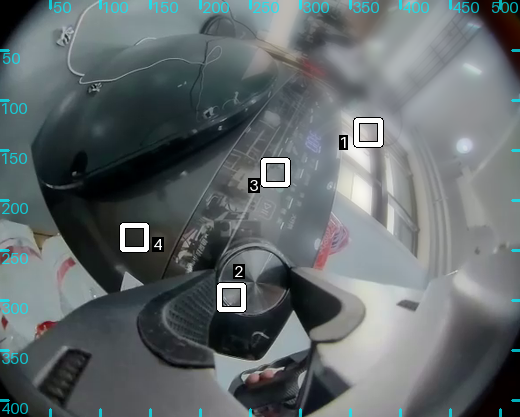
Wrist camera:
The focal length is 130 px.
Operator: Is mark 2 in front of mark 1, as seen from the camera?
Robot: yes
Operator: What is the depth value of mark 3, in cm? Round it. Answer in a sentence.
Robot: In this image, the depth of mark 3 is roughly 13 centimetres.
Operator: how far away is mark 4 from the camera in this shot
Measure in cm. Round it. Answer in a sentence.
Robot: Mark 4 appears at a camera distance of 9 centimetres.
